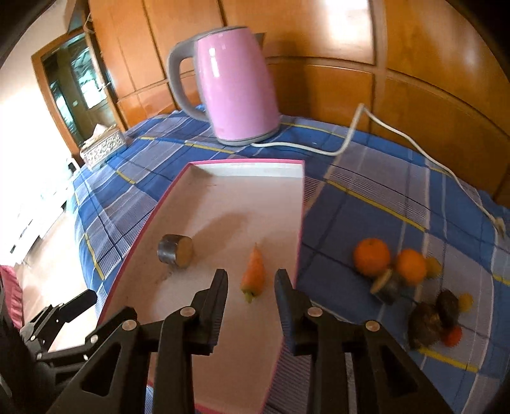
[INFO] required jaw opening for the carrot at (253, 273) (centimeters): 2.1
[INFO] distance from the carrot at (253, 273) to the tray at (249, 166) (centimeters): 16.7
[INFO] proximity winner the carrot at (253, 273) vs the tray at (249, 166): carrot
